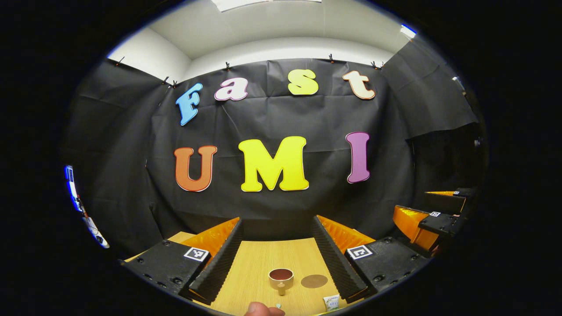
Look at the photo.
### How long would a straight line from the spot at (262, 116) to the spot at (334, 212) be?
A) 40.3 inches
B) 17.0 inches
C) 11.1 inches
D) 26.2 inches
D

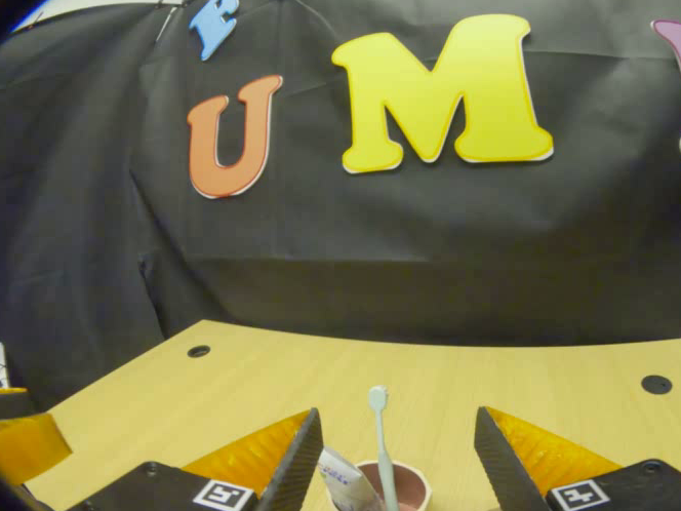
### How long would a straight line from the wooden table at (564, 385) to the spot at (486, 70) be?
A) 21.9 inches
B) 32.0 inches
A

